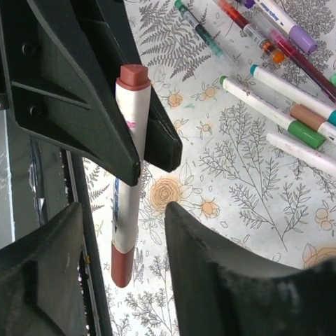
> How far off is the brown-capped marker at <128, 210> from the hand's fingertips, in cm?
approx. 1.2 centimetres
